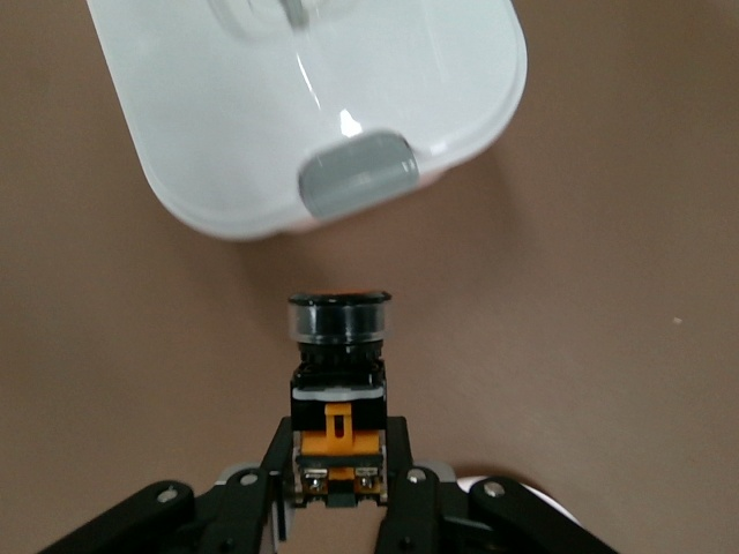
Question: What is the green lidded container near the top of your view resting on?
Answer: The lidded container is white with a grey latch, not green, and it rests on a plain brown surface.

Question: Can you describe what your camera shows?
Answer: My black gripper is holding a small black and orange switch-like part with a clear ring over a brown surface, with a white container with a grey latch ahead and part of a white round-edged object behind the gripper.

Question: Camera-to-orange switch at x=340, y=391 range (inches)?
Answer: 5.0 in.

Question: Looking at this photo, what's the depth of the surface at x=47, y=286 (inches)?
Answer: 16.4 in.

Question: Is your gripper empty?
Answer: No, it's holding something.

